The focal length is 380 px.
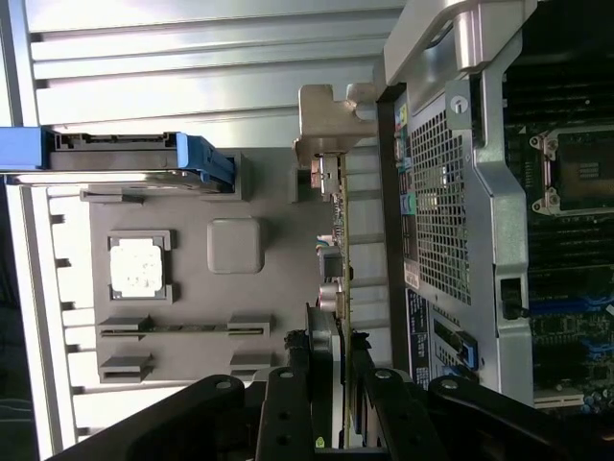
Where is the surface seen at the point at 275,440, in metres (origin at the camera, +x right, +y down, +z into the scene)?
(-0.006, 0.040, 0.073)

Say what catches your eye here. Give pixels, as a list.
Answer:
- gpu [343, 259]

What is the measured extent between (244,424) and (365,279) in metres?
0.260

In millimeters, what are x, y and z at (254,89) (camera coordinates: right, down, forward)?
(-45, -129, 334)

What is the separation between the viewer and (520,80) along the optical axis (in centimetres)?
31.5

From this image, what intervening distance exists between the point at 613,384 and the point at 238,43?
0.453m

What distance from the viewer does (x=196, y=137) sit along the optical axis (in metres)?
0.182

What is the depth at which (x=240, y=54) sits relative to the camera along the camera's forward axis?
0.332m

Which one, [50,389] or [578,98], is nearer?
[578,98]

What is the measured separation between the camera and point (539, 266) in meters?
0.326

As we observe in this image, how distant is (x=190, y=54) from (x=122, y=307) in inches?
9.13

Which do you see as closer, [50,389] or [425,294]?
[425,294]

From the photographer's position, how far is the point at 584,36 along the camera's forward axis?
10.29 inches

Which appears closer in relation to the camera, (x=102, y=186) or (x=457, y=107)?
(x=457, y=107)

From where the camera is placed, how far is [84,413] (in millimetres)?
351

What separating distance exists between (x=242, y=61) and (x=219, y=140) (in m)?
0.072

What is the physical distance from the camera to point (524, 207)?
0.571 feet

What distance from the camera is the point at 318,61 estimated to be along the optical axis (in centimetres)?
33.2
